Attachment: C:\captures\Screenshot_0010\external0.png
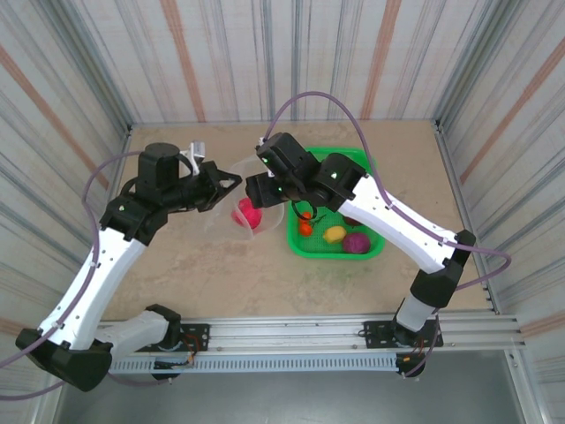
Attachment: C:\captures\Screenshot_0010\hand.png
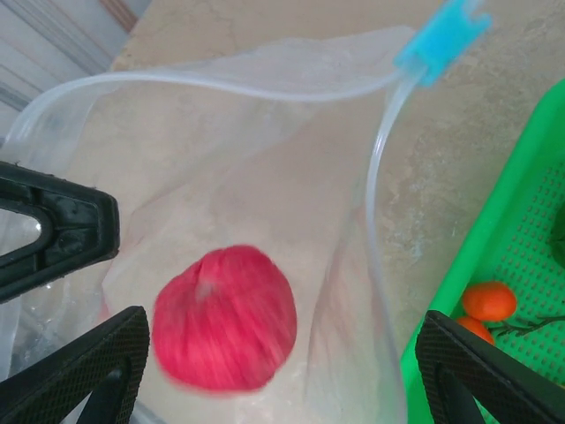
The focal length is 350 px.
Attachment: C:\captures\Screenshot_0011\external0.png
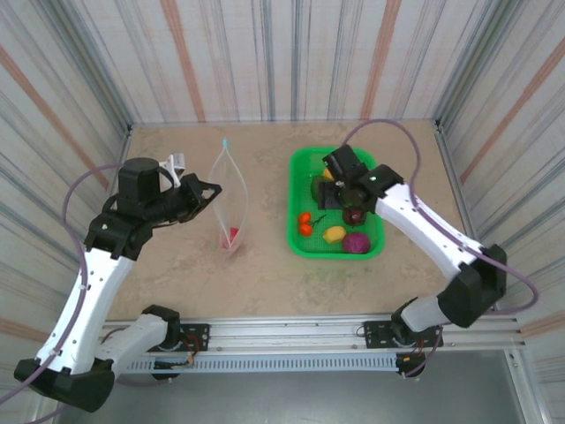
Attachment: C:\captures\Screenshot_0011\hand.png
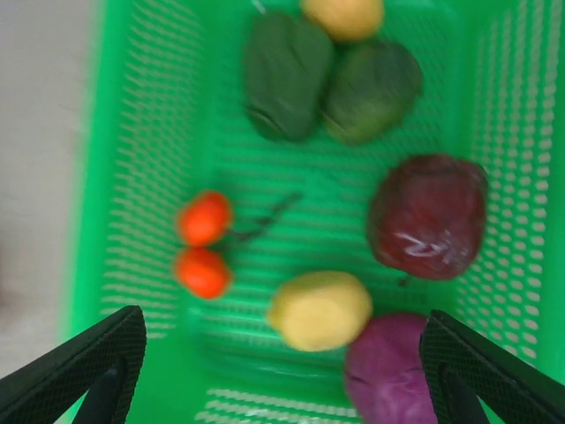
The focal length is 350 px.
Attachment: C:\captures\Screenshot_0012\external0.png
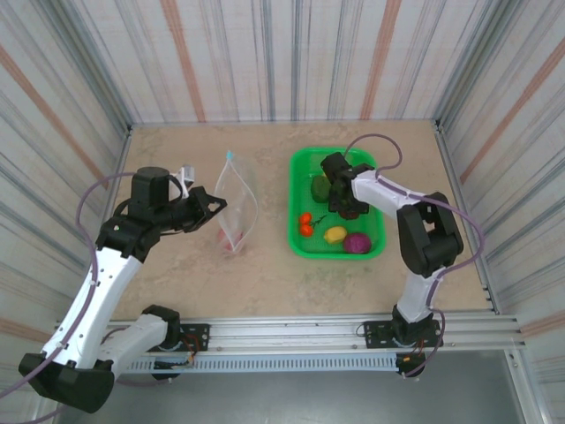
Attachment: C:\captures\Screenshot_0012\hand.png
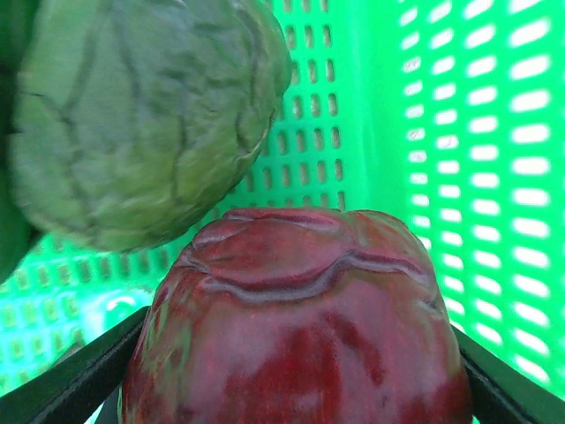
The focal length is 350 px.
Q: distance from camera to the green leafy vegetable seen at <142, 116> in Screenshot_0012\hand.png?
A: 6 cm
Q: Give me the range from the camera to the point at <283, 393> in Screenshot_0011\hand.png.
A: 26 cm
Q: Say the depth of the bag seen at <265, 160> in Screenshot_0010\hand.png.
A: 45 cm
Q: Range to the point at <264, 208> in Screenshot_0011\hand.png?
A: 27 cm
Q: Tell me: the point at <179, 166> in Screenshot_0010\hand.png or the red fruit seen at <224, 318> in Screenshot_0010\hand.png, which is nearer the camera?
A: The red fruit seen at <224, 318> in Screenshot_0010\hand.png
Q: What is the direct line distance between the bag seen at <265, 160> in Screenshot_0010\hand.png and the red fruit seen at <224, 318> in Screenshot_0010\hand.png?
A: 32 cm
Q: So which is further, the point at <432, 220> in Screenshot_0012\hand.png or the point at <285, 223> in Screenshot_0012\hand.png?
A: The point at <432, 220> in Screenshot_0012\hand.png
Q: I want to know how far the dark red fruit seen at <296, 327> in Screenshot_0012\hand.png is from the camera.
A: 7 cm
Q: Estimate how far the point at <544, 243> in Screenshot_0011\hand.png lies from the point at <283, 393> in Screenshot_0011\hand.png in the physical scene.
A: 20 cm
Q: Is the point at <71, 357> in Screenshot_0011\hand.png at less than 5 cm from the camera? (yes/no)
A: No
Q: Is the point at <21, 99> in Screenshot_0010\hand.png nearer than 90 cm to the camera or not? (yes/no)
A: Yes
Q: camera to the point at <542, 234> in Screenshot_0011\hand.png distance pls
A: 18 cm
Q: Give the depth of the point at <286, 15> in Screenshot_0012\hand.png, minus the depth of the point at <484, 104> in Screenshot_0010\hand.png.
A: -28 cm
